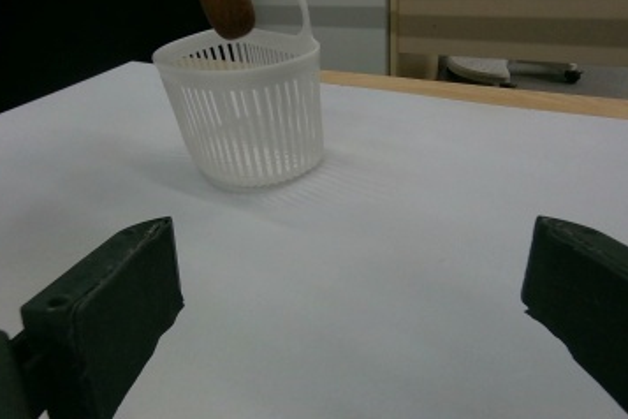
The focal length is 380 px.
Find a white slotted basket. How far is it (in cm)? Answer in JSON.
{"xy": [241, 81], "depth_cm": 24.2}
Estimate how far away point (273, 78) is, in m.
0.24
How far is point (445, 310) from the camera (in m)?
0.20
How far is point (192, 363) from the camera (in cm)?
18.6
